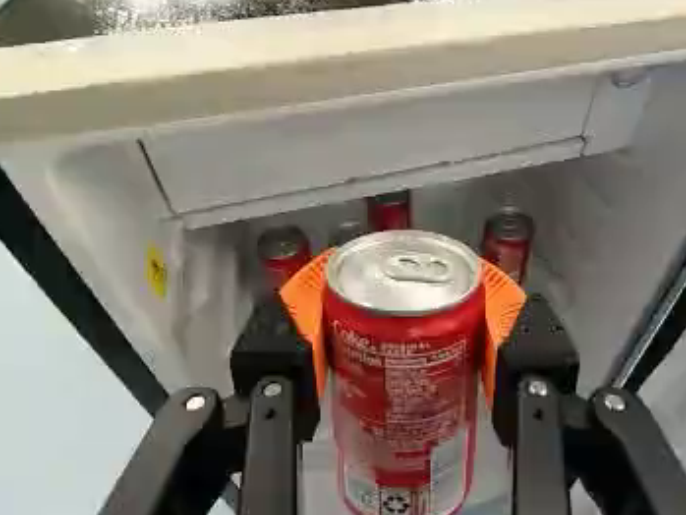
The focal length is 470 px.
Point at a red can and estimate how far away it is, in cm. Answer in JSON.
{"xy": [401, 305], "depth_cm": 14.4}
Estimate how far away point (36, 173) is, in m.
0.200
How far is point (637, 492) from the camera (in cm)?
10.1
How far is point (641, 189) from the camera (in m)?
0.423
